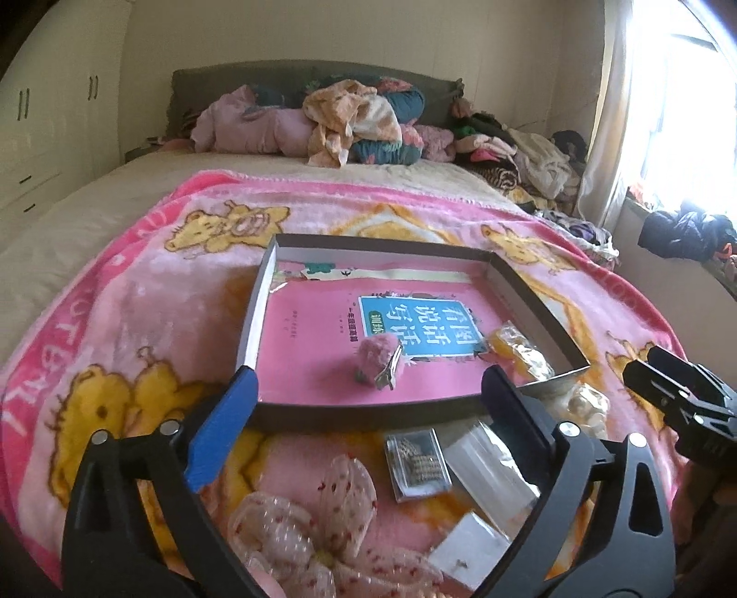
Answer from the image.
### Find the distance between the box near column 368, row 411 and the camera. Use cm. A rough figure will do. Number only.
16

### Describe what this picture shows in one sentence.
A robotic gripper is held over a bed with a pink cartoon-animal blanket, where a shallow box lined in pink holds a fluffy pink clip, with a polka-dot bow and small clear packages lying in front of it.

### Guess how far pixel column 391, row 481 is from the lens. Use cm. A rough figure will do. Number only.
15

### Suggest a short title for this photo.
Hair Accessories on a Pink Blanket

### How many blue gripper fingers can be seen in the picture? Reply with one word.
One

